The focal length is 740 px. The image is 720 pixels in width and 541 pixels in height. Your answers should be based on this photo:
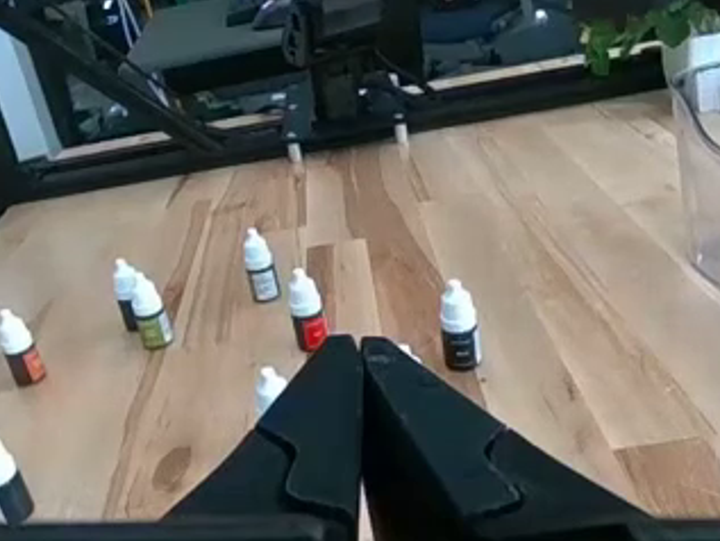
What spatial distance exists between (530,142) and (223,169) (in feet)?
0.99

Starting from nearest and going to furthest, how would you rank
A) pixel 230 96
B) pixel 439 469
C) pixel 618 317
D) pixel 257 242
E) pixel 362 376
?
pixel 439 469 < pixel 362 376 < pixel 618 317 < pixel 257 242 < pixel 230 96

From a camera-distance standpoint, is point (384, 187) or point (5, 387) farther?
point (384, 187)

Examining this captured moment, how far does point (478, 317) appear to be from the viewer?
0.43m

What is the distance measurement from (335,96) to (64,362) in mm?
400

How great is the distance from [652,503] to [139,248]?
0.43m

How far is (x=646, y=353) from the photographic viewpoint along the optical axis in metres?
0.38

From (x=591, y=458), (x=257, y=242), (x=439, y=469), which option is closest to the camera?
(x=439, y=469)

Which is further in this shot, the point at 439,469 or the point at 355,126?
the point at 355,126

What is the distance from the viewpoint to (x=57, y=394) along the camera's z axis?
1.391ft

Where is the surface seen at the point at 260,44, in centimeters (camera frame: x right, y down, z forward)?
(-14.3, -32.3, 103.7)

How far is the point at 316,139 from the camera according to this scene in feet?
2.42

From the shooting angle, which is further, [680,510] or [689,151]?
[689,151]

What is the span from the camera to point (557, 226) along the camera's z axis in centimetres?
52.0

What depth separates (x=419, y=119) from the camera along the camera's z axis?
750 millimetres

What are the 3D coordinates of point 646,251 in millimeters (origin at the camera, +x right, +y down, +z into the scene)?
(175, -12, 473)

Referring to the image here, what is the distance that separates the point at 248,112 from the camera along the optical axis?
0.85 metres

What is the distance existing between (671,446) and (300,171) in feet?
1.49

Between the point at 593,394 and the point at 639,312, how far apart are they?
7.6 centimetres

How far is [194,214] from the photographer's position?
64.9 cm

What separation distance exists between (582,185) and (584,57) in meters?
0.29

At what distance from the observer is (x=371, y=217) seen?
0.58m

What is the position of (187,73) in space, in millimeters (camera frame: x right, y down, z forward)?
(-247, -280, 1030)
